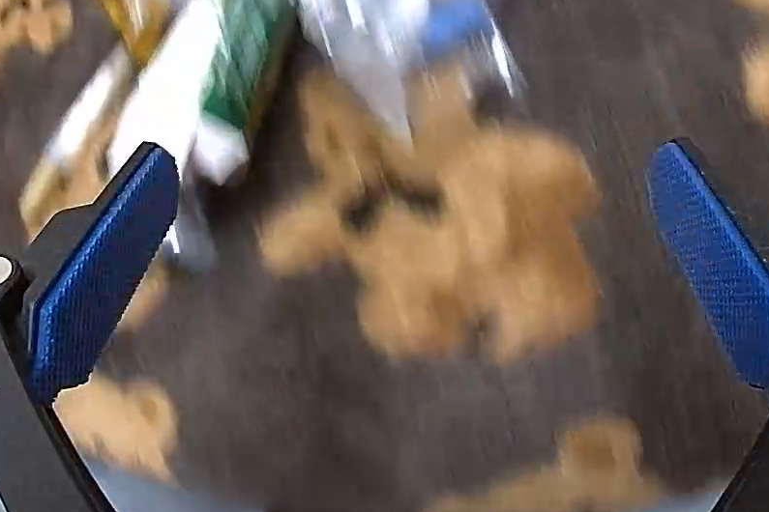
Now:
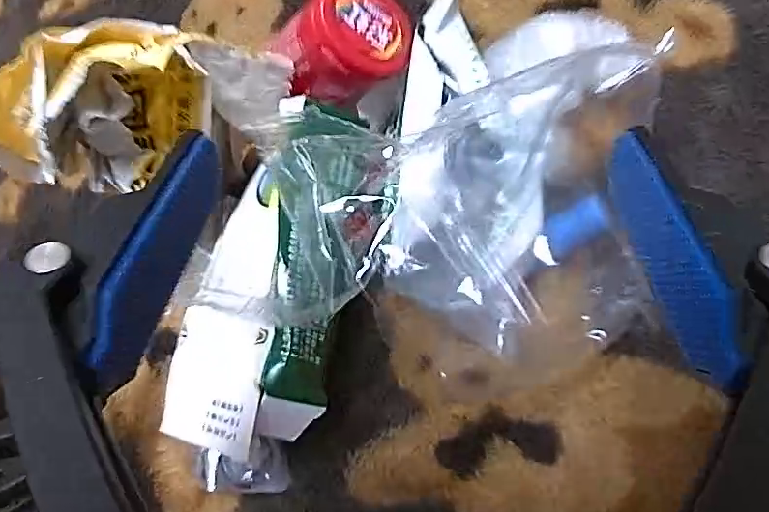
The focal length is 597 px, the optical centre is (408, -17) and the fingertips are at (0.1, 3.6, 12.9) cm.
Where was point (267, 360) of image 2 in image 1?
[205, 95]
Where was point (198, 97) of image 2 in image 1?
out of view
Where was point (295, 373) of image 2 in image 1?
[223, 105]
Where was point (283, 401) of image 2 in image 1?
[214, 137]
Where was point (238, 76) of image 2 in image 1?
out of view
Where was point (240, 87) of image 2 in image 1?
out of view
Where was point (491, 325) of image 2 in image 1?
[385, 93]
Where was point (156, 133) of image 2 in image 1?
out of view
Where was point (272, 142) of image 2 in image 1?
out of view
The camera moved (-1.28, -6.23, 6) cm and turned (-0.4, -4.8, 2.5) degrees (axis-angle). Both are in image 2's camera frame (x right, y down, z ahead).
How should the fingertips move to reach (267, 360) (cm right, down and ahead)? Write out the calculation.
Same point in image 1: (205, 95)
Lens distortion: too large to triangulate
Depth by eye ≈ 13.0 cm
Right of the camera ≈ -3.7 cm
Down from the camera ≈ 9.9 cm
From the fingertips = (right, down, depth) - fingertips = (-3.7, 9.9, 13.0) - (0.1, 3.6, 12.9) = (-3.8, 6.3, 0.1) cm
Would closing now pinch that exact spot? no
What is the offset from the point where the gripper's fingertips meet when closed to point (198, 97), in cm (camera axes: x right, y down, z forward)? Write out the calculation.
Same point in image 1: out of view, so can't triangulate
Depth by eye ≈ 17.3 cm
Right of the camera ≈ -6.4 cm
Down from the camera ≈ 3.5 cm
From the fingertips = (right, down, depth) - fingertips = (-6.4, 3.5, 17.3) - (0.1, 3.6, 12.9) = (-6.5, -0.1, 4.4) cm
Would closing now pinch that exact spot? no
